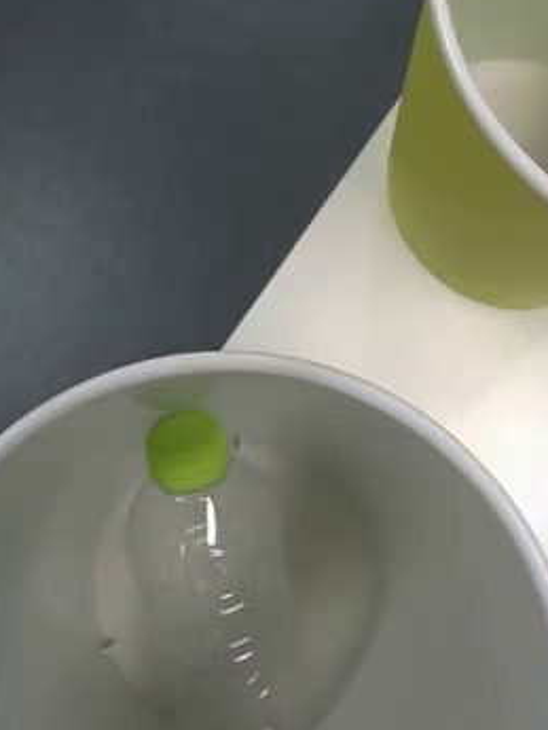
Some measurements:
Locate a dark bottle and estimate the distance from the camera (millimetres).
No dark bottle in view, so I can't say.

Roughly how far is the spot at x=41, y=204 from the spot at x=125, y=212 in the actual scene? (Unit: millimetres) Roughly is fine. Reply in plain English.
From the spot at x=41, y=204 to the spot at x=125, y=212 it is 127 millimeters.

Point to a bottle, then give the depth in millimetres.
x=206, y=585, 466 millimeters

